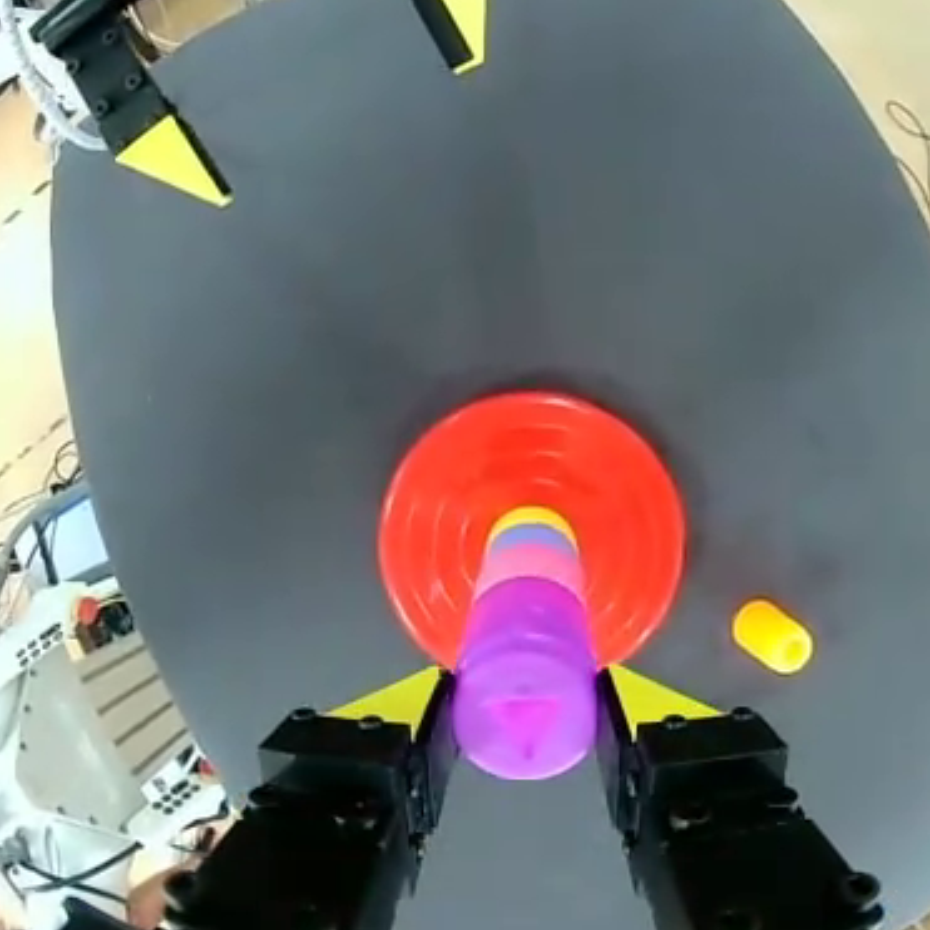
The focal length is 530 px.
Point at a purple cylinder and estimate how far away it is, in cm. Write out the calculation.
Location: (530, 668)
Edge pixels: (459, 678), (595, 678)
Apparent size = 595 - 459 = 136 px
Actual size ~ 2.9 cm
Distance from the camera = focal length * actual size / apparent size = 530 * 2.9 / 136 = 11.3 cm
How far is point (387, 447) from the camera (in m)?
0.293
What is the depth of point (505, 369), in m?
0.291
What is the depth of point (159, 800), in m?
0.358
